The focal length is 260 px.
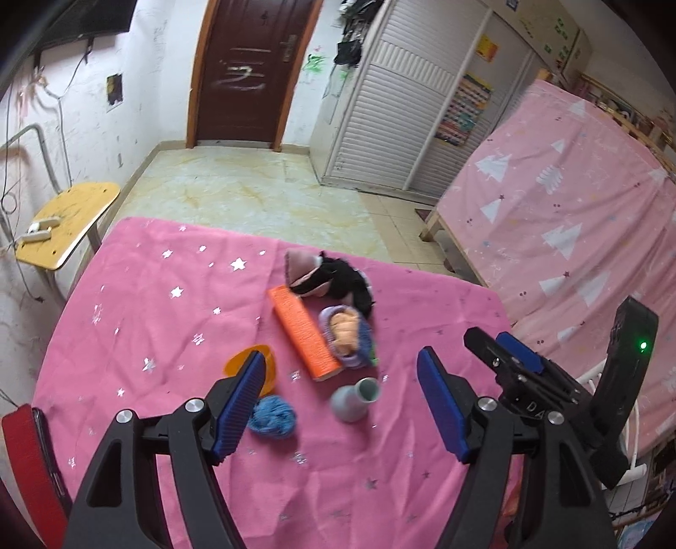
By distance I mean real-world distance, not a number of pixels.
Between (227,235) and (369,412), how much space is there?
0.796 feet

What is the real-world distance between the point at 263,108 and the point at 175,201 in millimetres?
1165

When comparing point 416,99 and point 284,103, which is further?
point 284,103

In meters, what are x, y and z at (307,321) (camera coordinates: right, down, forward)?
(-0.027, 0.028, 0.220)

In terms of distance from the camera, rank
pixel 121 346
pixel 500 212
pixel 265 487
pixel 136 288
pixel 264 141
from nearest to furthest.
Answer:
pixel 265 487 → pixel 121 346 → pixel 136 288 → pixel 500 212 → pixel 264 141

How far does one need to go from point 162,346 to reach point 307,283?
5.78 inches

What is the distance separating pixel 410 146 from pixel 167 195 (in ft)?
5.912

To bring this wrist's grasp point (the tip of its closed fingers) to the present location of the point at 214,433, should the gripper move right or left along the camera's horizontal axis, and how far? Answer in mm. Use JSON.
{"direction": "left", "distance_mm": 38}

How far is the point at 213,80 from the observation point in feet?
4.696

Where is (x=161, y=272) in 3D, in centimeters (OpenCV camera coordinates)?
(-18.3, -1.6, 22.2)

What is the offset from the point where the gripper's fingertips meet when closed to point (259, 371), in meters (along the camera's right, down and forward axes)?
(-0.035, 0.002, -0.025)

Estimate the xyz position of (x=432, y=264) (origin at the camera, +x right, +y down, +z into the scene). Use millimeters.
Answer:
(632, -156, 1676)

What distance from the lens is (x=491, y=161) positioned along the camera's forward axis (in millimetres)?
1236

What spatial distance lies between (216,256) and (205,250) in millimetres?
17

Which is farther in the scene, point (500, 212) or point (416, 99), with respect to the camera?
point (416, 99)

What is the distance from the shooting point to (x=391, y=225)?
5.992 feet

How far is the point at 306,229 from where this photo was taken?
1516 mm

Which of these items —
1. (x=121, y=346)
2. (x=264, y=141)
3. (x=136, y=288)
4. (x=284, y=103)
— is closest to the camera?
(x=121, y=346)

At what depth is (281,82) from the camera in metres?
1.631

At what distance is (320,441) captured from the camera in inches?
7.00

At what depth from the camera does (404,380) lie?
0.236m

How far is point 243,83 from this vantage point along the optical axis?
5.073 ft

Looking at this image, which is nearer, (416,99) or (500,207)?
(500,207)

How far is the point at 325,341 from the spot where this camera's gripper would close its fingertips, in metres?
0.090

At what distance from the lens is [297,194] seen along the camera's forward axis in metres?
1.734

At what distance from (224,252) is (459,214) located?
1.553 meters

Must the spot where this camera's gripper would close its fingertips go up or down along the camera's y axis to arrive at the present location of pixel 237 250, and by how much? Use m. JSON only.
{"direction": "up", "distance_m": 0.077}
